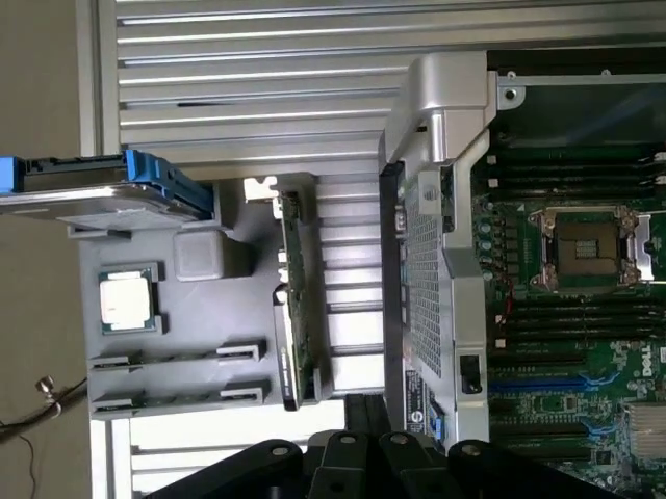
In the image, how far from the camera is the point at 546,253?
35.9 centimetres

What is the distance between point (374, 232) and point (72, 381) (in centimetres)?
121.9

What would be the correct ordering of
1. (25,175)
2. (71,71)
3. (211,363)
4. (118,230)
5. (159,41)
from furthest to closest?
(71,71) > (159,41) > (211,363) > (118,230) > (25,175)

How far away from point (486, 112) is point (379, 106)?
0.606 ft

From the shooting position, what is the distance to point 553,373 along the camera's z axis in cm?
35.6

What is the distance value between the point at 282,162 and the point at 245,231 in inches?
2.88

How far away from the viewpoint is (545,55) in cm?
21.2

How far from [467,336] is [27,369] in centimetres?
142.1

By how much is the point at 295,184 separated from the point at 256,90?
115 mm

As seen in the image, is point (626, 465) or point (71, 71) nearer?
point (626, 465)

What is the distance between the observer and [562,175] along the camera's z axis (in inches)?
14.23

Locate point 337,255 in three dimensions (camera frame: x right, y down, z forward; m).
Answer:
(0.005, 0.001, 0.379)

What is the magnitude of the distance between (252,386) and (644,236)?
363 mm

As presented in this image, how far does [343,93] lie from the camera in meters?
0.385

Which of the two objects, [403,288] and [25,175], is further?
[403,288]

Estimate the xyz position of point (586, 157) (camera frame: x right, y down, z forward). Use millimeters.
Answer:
(227, -86, 362)

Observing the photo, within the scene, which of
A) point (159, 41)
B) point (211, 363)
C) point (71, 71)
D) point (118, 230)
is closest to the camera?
point (118, 230)

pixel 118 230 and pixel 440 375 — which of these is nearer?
pixel 440 375

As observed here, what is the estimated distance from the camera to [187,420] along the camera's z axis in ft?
1.217

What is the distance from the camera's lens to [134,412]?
0.346 meters

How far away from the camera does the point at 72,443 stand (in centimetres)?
119.7

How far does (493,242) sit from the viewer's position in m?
0.360

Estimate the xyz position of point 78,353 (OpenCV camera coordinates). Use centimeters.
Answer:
(-75.3, 29.6, 120.4)
